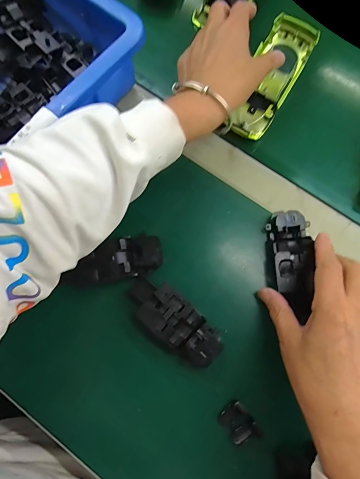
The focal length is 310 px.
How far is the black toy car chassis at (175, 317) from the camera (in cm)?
30.1
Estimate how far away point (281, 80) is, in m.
0.346
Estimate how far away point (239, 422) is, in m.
0.273
